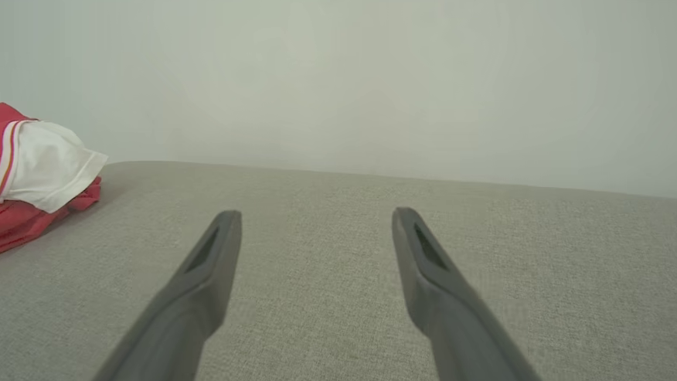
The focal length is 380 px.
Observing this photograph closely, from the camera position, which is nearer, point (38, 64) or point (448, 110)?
point (448, 110)

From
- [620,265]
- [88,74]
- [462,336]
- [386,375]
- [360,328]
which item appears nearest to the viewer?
[462,336]

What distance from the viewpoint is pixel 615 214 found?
323 mm

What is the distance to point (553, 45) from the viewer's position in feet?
1.52

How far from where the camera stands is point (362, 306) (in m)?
0.25

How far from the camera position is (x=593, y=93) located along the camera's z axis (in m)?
0.47

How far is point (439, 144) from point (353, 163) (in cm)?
14.2

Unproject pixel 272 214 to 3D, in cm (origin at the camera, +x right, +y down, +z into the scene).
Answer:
(-6.5, 2.4, 37.4)

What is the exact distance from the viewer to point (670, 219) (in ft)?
1.02

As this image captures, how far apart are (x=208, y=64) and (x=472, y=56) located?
0.43 m

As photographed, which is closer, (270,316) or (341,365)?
(341,365)

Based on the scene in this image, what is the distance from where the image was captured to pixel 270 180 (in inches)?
18.20

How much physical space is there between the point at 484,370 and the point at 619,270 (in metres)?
0.26

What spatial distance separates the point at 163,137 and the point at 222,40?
25.5cm

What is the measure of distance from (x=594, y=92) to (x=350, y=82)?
316 millimetres

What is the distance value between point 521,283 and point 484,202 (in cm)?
12.3

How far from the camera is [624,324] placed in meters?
0.22

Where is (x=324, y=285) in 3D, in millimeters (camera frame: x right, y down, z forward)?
(-10, 70, 273)

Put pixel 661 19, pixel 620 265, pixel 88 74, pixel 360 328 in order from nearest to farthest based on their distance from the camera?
pixel 360 328 → pixel 620 265 → pixel 661 19 → pixel 88 74

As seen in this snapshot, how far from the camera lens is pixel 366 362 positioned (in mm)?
214

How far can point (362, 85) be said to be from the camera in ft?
1.87

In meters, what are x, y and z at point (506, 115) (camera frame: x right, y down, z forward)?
(0.225, -0.100, 0.513)

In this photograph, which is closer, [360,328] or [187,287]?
[187,287]
